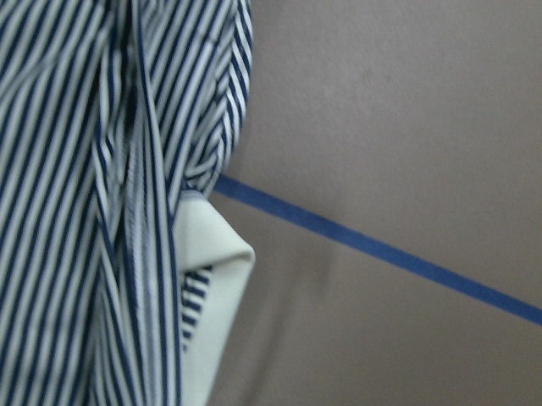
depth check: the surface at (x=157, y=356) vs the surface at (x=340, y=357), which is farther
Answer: surface at (x=340, y=357)
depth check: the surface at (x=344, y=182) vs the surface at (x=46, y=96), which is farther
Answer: surface at (x=344, y=182)
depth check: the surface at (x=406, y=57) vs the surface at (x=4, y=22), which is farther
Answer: surface at (x=406, y=57)
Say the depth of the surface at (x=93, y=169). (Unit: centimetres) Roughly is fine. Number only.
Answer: 18
